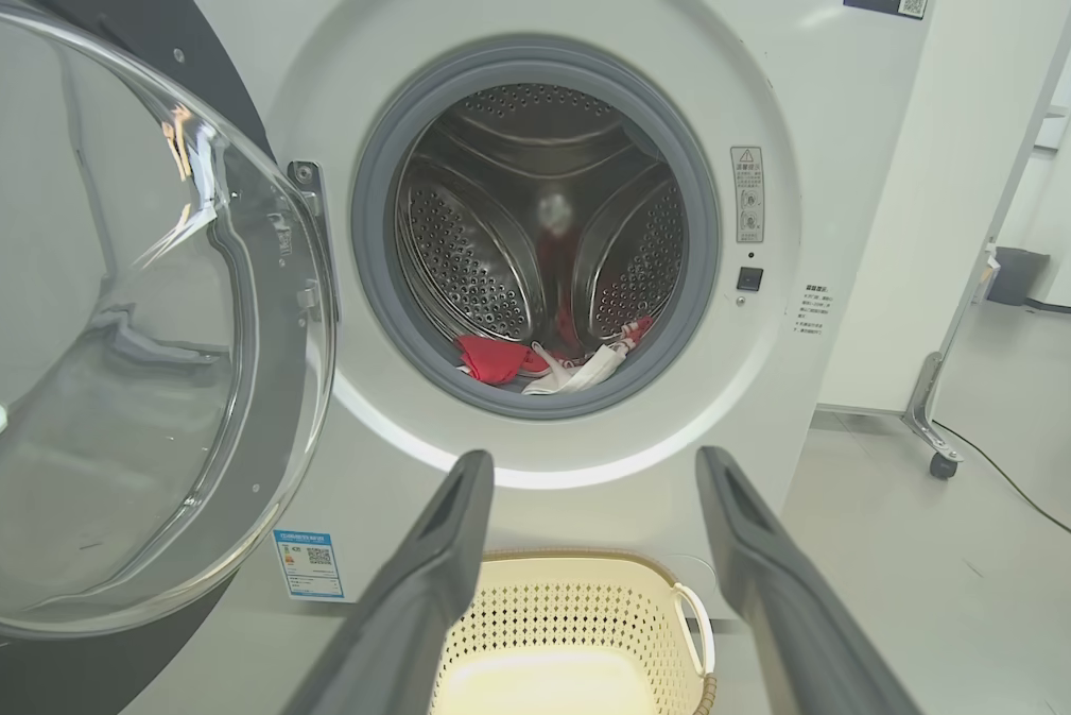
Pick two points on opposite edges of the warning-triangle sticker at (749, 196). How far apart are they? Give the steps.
True size ≈ 7.9 cm
Endpoints: (746, 147), (752, 242)
Size in pixels = √((752 - 746)² + (242 - 147)²) = 95 px
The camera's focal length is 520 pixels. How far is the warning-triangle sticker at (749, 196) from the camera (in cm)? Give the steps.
Depth = focal length · true size / size in pixels = 520 · 7.9 / 95 = 43.2 cm
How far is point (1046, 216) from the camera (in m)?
2.824
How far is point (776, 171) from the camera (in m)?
0.436
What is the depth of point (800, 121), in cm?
40.6
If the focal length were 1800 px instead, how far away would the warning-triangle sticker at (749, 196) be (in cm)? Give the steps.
Depth = focal length · true size / size in pixels = 1800 · 7.9 / 95 = 149.7 cm
